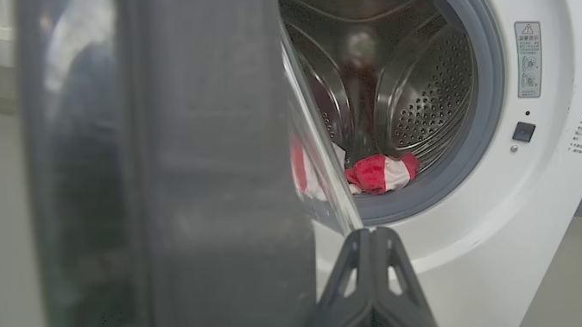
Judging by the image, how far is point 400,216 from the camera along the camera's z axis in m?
0.530

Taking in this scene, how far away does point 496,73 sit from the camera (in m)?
0.440

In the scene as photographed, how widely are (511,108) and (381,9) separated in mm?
378

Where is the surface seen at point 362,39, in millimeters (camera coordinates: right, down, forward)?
(134, -233, 806)

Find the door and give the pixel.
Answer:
[163,172]

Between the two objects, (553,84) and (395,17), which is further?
(395,17)

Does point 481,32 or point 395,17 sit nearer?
point 481,32

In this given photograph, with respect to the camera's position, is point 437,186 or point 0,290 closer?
point 437,186

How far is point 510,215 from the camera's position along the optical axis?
0.485 meters

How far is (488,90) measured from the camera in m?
0.447

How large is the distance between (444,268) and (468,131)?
19.0 centimetres

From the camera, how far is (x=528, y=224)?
0.485m

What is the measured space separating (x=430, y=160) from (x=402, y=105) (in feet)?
1.002

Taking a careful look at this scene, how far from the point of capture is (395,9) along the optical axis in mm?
743

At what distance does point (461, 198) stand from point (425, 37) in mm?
375

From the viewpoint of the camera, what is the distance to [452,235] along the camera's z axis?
0.527 meters

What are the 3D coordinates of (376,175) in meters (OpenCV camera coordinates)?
(0.118, 0.018, 0.582)

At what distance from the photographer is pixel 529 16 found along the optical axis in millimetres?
413
